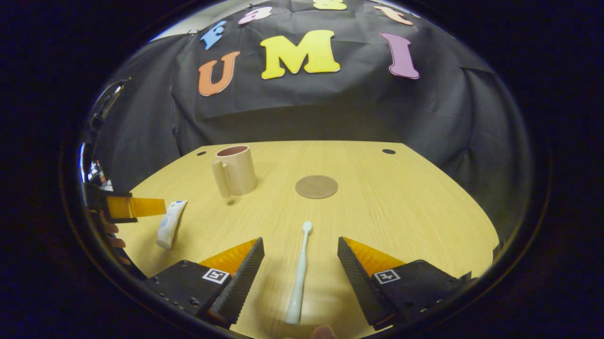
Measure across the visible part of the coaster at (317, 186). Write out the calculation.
True size: about 9.2 cm
Endpoints: (295, 186), (338, 186)
Size in the image = 338 - 295 = 43 px
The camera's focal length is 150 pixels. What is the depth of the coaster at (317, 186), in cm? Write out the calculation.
Distance from the camera = focal length * true size / size in the image = 150 * 9.2 / 43 = 32.1 cm
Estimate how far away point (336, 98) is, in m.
0.530
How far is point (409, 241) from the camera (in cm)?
16.1
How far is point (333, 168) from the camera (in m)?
0.402
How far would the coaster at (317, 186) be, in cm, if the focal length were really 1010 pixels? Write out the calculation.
Distance from the camera = focal length * true size / size in the image = 1010 * 9.2 / 43 = 216.1 cm
